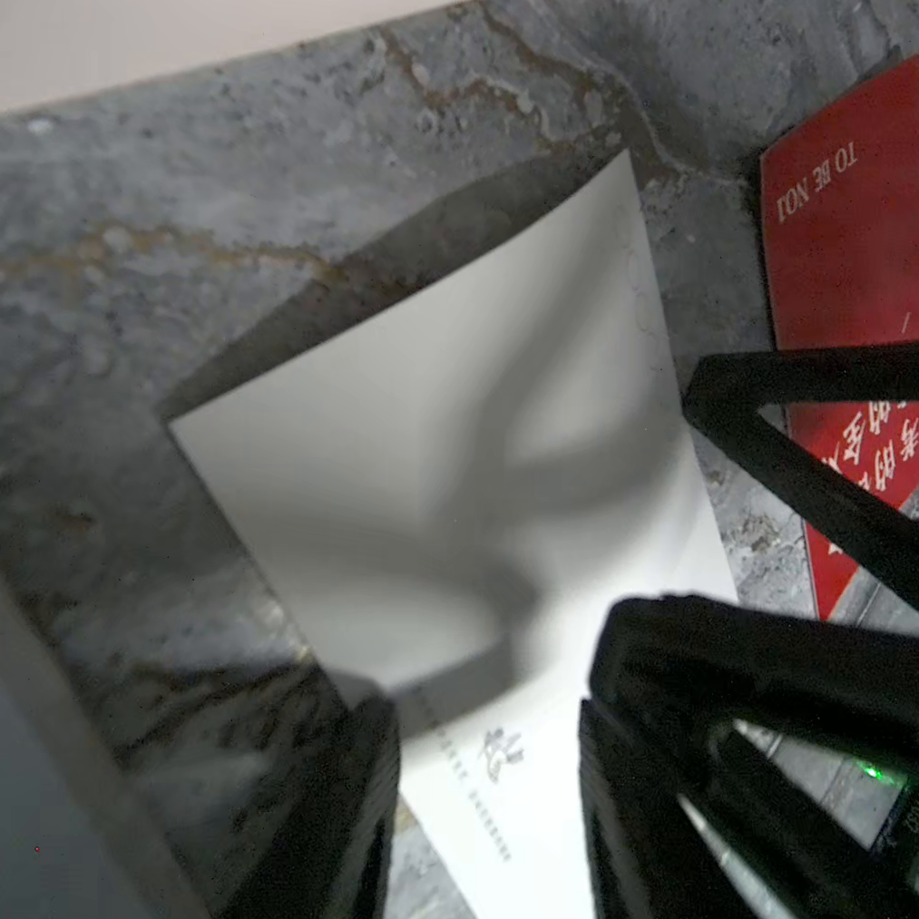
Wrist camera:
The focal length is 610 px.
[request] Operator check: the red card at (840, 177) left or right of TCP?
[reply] The red card at (840, 177)? right.
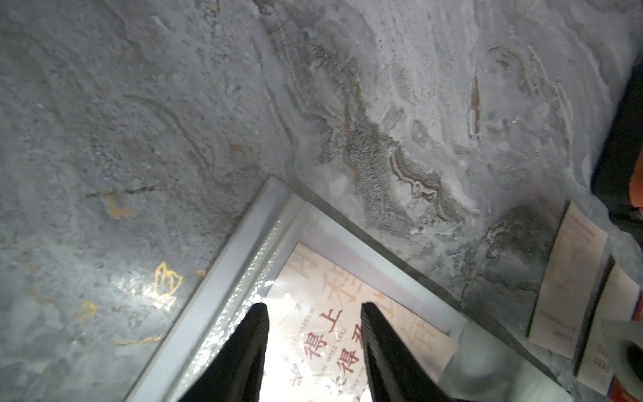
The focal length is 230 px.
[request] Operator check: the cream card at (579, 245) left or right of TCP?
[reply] The cream card at (579, 245)? right.
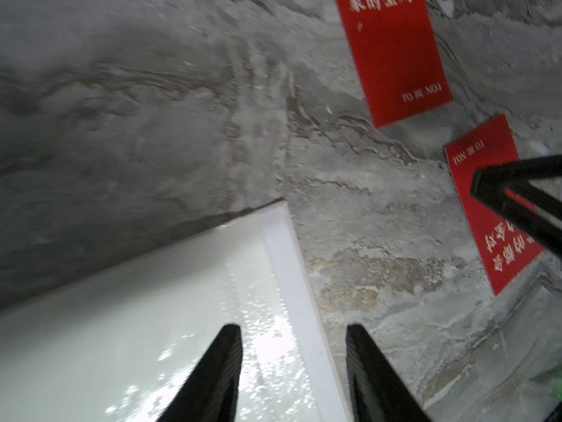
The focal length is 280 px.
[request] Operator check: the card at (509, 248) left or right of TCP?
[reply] The card at (509, 248)? right.
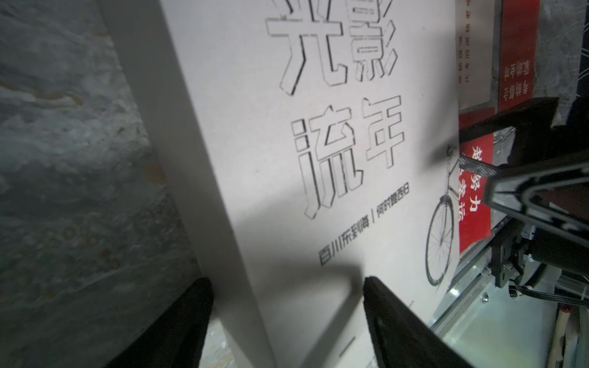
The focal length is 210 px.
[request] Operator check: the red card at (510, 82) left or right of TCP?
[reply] The red card at (510, 82)? right.
